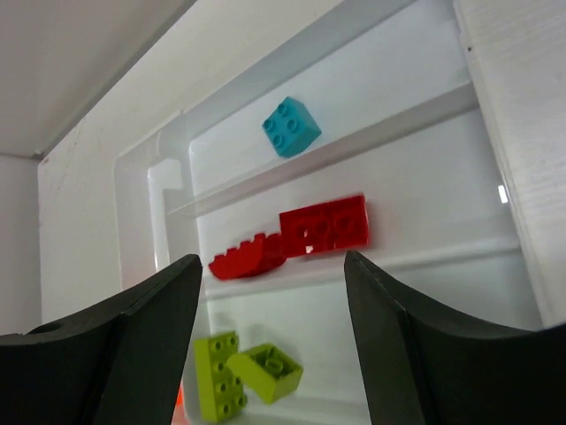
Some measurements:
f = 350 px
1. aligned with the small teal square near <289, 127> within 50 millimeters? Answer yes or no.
Yes
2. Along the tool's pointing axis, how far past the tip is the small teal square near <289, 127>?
12.5 centimeters
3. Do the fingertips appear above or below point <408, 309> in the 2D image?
Above
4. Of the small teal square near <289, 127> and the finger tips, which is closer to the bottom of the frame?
The finger tips
